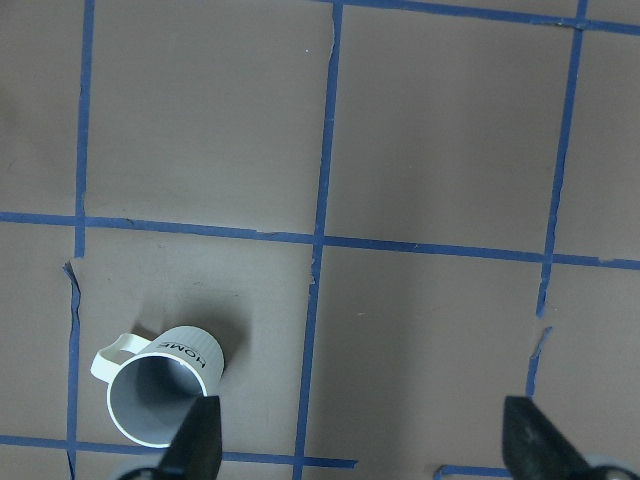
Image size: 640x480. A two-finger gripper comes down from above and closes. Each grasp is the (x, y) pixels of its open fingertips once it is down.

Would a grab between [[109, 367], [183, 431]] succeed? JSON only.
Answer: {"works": true}

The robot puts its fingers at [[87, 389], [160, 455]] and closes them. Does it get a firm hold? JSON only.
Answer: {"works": false, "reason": "slips"}

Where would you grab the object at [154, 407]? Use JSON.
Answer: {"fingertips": [[109, 366], [184, 432]]}

